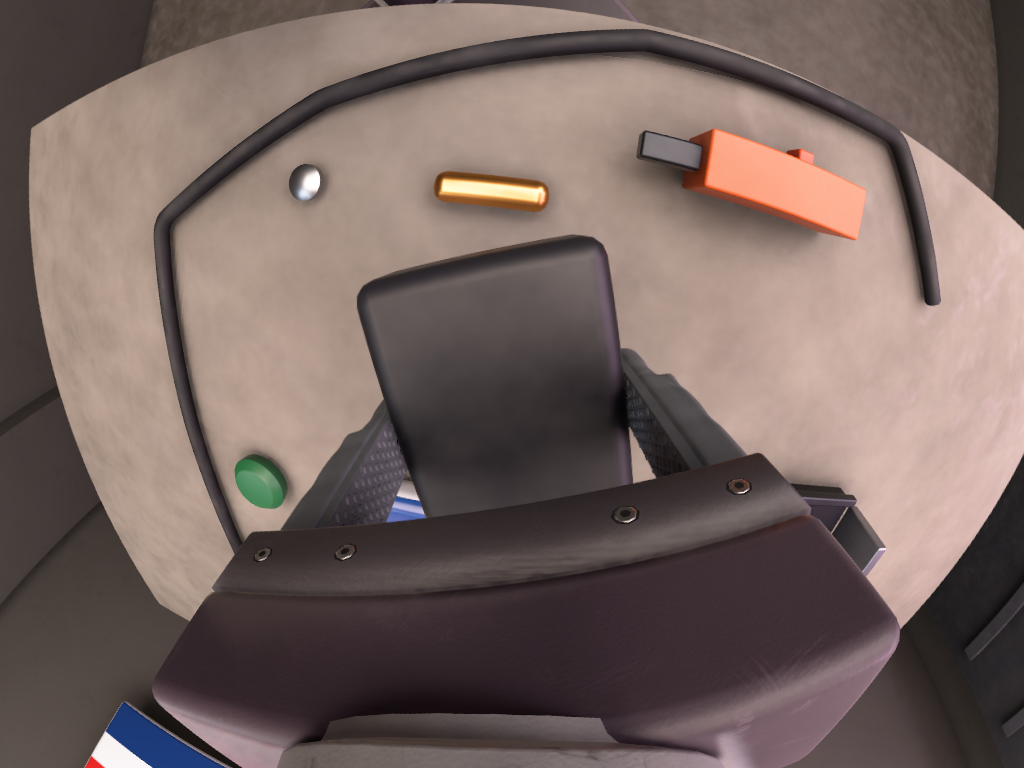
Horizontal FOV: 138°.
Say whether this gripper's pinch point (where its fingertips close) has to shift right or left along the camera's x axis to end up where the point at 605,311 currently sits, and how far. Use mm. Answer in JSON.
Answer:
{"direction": "right", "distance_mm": 31}

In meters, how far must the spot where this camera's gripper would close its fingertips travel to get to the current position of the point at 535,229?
0.122

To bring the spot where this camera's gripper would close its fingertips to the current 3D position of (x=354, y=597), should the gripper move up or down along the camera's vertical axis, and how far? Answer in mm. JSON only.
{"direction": "down", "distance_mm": 28}

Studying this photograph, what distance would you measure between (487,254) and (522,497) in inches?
3.63

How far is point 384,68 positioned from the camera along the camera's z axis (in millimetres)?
201

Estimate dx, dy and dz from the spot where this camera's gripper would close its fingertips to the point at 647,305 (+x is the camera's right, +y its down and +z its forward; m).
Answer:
(0.089, -0.057, 0.079)

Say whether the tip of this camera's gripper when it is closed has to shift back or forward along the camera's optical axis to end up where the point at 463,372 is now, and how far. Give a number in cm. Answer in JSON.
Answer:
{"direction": "back", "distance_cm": 4.1}

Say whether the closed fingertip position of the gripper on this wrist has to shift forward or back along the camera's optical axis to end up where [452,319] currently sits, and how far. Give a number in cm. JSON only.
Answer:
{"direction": "back", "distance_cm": 4.7}

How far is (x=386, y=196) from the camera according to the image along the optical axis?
0.822ft

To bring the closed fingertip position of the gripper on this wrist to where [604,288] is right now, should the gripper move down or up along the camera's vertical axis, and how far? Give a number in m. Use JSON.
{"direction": "up", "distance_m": 0.036}

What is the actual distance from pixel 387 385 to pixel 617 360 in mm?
82

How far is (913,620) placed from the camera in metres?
0.817

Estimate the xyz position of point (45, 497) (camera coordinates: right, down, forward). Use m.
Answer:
(-1.387, 0.337, 0.669)

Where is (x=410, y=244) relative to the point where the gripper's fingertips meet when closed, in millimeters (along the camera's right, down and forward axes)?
(-66, -97, 77)

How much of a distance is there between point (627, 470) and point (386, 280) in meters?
0.114

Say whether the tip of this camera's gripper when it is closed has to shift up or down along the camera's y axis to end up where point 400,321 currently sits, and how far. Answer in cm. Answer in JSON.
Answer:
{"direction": "up", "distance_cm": 2.7}

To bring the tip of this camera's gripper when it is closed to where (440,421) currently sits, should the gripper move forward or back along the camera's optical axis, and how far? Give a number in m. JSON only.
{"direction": "back", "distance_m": 0.034}

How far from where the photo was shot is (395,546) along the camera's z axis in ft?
0.229

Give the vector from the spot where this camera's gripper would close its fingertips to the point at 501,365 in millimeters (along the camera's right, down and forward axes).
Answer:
(-3, -12, -42)

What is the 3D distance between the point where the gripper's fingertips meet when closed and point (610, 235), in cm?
13.2
